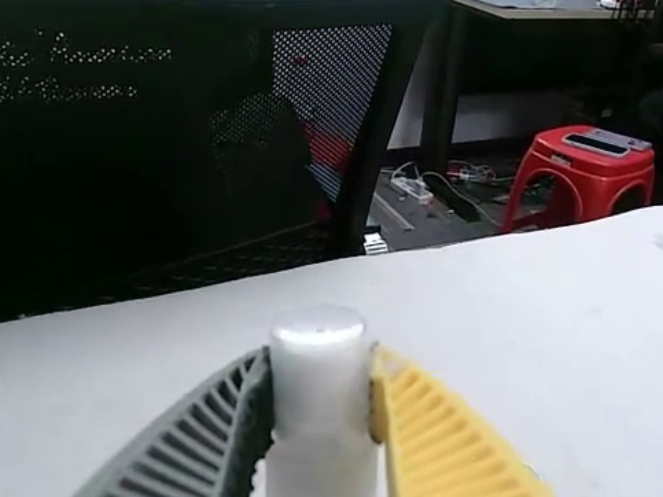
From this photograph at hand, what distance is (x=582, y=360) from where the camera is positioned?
373 mm

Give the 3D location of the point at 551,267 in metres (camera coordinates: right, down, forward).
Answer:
(0.163, 0.014, 0.458)

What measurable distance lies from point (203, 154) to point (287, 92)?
0.283 feet

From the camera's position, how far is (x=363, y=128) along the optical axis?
570mm

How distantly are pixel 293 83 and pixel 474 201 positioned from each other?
168.0 centimetres

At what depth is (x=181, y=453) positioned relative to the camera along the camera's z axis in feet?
0.309

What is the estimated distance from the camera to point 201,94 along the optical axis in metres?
0.465

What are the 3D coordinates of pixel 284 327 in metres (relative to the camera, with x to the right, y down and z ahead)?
(-0.009, 0.016, 0.122)

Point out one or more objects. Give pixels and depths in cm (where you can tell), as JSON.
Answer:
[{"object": "red stool", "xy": [579, 172], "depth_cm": 145.9}, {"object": "black mesh chair", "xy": [173, 116]}]

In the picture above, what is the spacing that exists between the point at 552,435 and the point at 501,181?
1.996 metres

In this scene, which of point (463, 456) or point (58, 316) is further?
point (58, 316)

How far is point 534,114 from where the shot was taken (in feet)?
7.883

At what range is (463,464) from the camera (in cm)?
9.1

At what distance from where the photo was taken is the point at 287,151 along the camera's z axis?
21.70 inches

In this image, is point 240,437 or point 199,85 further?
point 199,85

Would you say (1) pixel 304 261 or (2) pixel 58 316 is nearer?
(2) pixel 58 316

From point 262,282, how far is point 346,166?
0.700 ft

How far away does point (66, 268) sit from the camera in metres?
0.544
